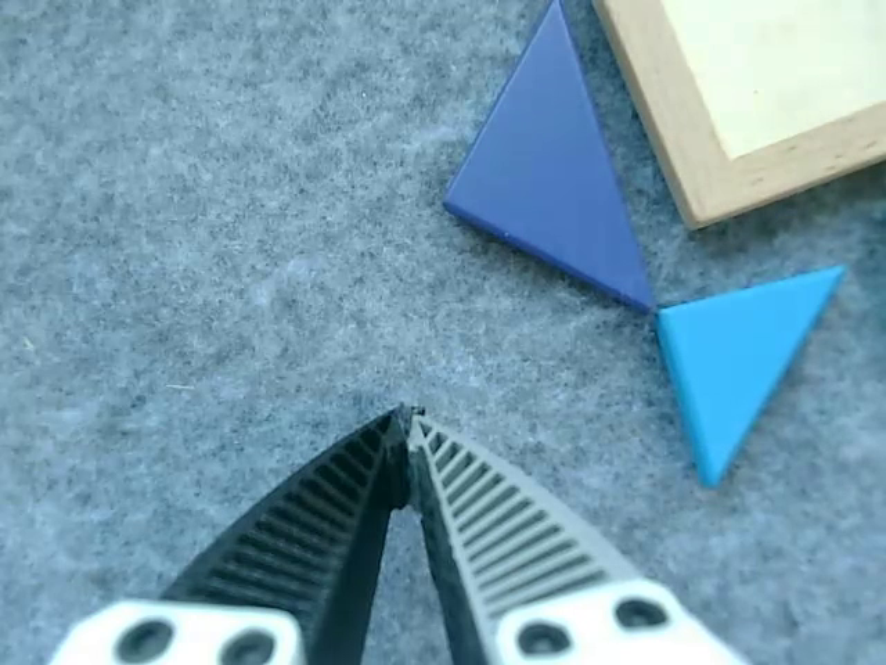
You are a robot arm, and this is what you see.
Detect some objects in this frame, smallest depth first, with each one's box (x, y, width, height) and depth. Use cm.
1. dark blue triangle block: [658, 267, 186, 219], 11.4 cm
2. wooden tray: [594, 0, 292, 227], 12.1 cm
3. dark blue triangle block: [444, 0, 209, 310], 12.2 cm

